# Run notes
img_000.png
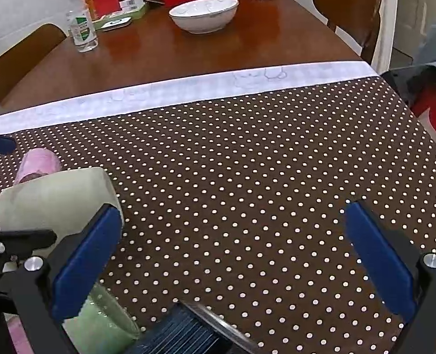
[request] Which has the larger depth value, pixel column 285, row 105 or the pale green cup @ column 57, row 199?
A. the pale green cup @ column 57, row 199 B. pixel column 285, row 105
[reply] B
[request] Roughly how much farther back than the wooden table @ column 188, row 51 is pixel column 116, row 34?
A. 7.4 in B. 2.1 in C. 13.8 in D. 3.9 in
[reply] A
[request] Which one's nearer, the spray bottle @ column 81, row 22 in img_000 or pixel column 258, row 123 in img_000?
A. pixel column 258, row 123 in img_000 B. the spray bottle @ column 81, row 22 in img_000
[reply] A
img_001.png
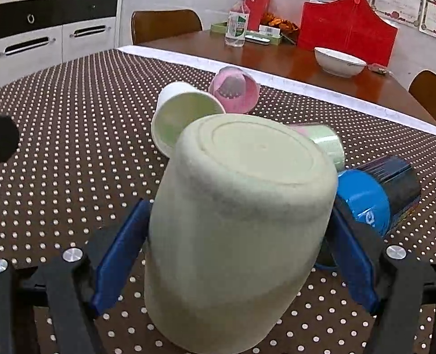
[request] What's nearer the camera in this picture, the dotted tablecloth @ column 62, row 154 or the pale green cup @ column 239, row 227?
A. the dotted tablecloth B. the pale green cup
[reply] B
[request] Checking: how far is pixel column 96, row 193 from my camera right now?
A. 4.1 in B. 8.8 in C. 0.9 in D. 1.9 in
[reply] B
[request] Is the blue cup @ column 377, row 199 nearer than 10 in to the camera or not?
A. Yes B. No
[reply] A
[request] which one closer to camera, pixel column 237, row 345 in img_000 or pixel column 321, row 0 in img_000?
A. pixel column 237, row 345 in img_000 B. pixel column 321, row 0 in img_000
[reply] A
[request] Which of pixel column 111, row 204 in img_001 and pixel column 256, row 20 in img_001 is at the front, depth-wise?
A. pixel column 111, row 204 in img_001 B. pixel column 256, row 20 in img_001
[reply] A
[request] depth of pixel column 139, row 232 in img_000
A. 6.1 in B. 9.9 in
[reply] B
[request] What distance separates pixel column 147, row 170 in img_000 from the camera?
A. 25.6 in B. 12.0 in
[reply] B
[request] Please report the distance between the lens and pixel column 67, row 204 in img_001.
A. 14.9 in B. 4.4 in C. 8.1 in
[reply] C
